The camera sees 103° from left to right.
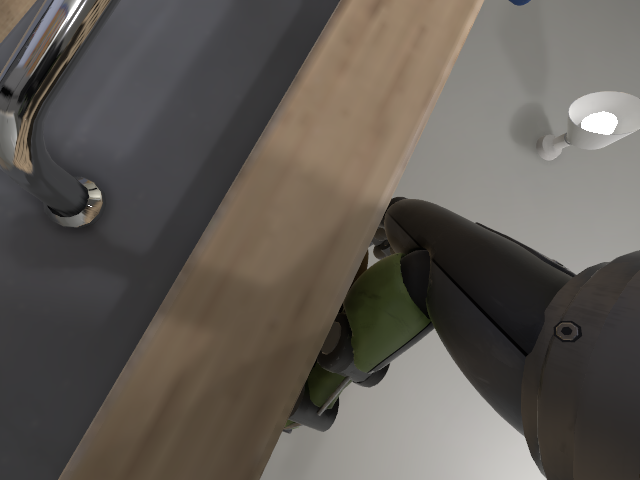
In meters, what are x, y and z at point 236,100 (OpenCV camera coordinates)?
(-0.038, -0.064, 0.118)

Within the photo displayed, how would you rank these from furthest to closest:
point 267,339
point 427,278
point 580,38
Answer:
point 580,38 → point 427,278 → point 267,339

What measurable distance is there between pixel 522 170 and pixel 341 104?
1065 millimetres

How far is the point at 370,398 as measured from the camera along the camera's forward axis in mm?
708

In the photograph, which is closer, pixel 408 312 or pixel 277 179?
pixel 277 179

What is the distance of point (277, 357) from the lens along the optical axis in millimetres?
57

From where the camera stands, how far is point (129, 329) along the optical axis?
4.02 inches

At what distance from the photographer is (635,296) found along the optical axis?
39 mm

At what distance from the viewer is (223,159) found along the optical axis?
11.4 cm

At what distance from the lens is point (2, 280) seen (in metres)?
0.097

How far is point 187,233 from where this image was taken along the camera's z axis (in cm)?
10.9

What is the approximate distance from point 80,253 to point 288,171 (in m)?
0.099

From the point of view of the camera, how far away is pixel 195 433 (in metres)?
0.053

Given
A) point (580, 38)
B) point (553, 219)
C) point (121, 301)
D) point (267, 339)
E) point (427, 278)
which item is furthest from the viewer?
point (580, 38)

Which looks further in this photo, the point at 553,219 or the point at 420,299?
the point at 553,219

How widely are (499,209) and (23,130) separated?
1015 millimetres

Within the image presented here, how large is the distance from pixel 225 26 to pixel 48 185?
10.1 centimetres

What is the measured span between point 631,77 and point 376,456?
1.631 m

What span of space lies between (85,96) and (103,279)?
7.7 centimetres

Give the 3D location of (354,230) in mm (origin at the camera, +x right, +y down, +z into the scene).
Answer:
(8, -2, 63)

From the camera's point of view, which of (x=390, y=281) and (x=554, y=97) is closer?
(x=390, y=281)

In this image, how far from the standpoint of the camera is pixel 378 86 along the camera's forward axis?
0.068 m

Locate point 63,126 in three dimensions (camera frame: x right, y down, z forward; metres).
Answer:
(-0.105, -0.047, 0.105)
